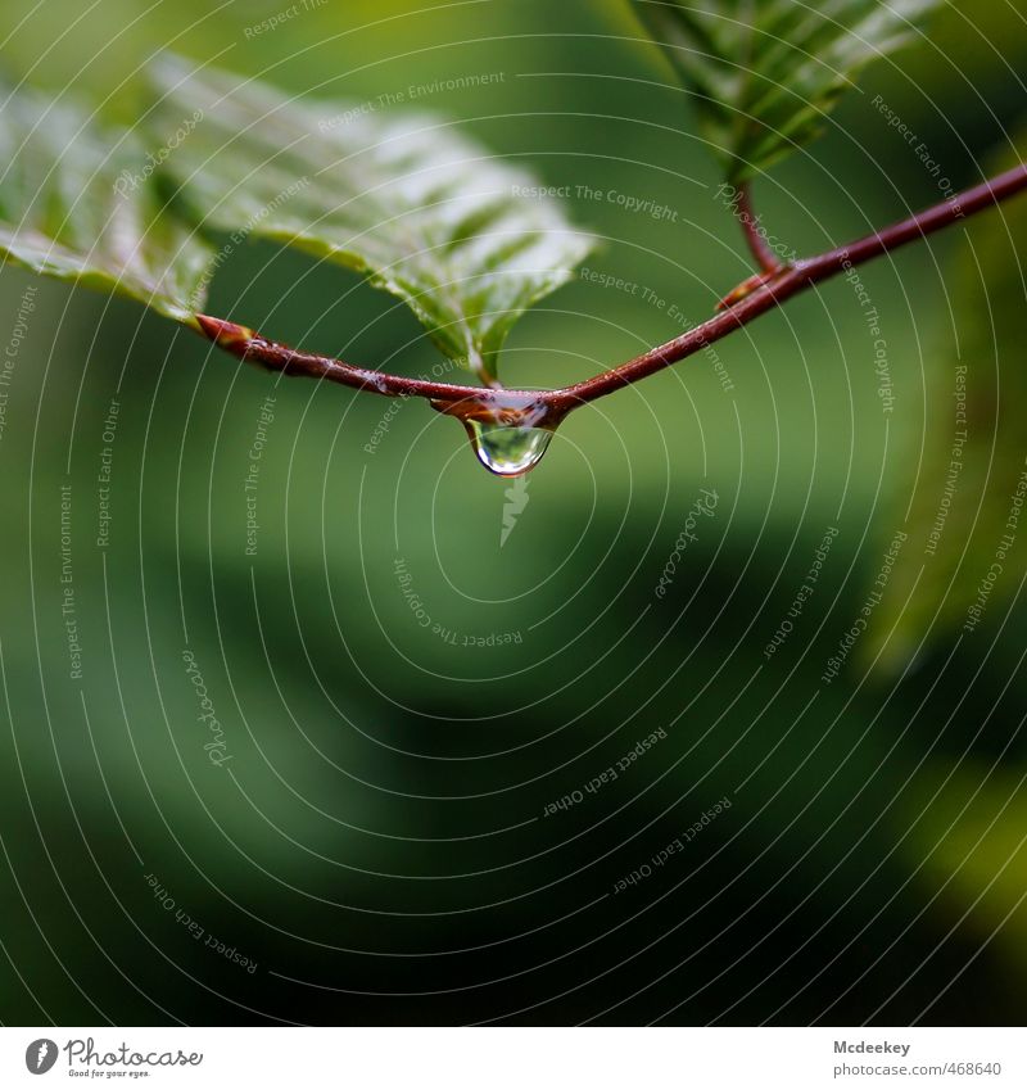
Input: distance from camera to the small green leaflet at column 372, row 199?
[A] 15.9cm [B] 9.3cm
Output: B
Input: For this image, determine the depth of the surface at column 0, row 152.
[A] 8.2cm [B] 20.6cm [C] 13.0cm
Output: A
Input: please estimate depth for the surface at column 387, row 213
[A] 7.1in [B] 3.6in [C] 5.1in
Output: B
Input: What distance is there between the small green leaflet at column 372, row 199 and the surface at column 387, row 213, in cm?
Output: 0.2cm
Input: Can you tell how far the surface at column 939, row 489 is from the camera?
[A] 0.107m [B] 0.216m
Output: A
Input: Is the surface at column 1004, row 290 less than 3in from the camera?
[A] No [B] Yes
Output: A
